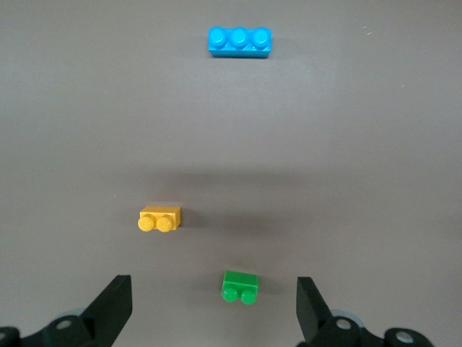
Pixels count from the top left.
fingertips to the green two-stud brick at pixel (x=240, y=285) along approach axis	32.2 centimeters
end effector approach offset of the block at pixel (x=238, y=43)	26.2 centimeters
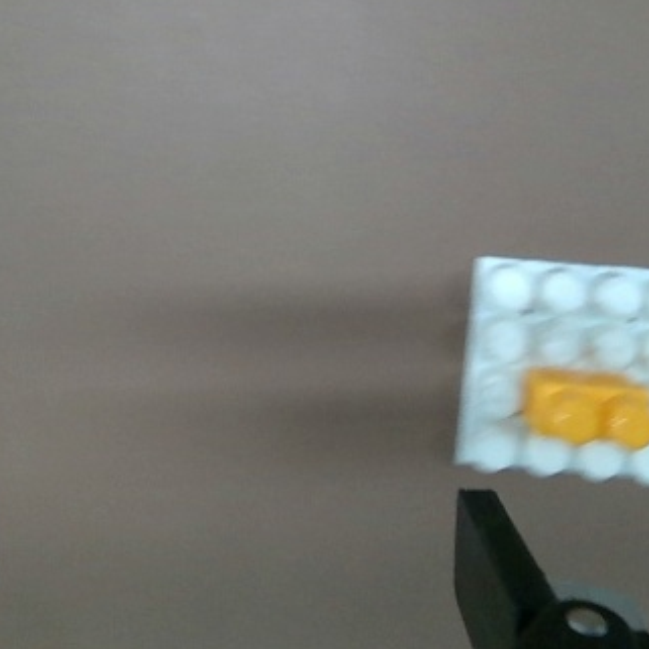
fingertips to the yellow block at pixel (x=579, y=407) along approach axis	26.0 centimeters
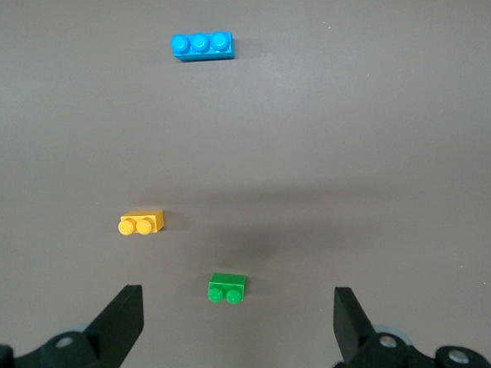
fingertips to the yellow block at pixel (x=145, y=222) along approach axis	37.9 centimeters
